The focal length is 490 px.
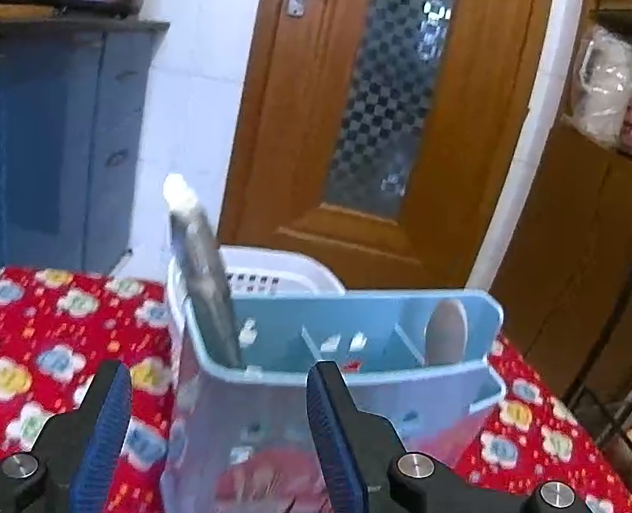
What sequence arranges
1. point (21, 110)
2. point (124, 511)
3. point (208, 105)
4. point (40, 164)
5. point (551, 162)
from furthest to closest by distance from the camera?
point (208, 105), point (551, 162), point (40, 164), point (21, 110), point (124, 511)

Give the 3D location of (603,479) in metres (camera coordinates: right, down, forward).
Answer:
(0.281, 0.204, 0.365)

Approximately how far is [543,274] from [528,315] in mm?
121

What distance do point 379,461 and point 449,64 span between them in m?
1.47

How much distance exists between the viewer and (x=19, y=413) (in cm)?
28.0

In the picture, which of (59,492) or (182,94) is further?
(182,94)

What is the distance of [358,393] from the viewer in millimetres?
206

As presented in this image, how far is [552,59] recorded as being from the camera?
133.7 centimetres

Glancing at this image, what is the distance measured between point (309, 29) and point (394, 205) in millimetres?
606

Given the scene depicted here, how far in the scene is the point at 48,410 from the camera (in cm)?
29.4

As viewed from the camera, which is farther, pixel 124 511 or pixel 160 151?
pixel 160 151

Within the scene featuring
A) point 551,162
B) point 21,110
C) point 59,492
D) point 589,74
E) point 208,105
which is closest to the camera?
point 59,492

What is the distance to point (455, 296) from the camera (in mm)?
301

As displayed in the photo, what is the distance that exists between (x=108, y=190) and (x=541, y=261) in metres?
1.22

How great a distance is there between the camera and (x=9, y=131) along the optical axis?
663 mm

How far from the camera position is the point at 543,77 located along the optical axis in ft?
4.48

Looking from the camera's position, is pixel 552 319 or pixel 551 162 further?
pixel 551 162

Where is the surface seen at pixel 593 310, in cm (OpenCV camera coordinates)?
(65.4, 12.4, 100.0)

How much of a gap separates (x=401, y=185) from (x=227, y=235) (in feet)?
1.91

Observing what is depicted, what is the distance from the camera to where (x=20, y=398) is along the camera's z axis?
0.29m

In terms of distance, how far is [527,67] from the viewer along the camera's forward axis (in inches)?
53.38

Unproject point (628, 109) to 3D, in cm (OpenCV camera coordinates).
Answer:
(80.9, -35.2, 100.5)

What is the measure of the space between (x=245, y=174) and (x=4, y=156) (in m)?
0.87
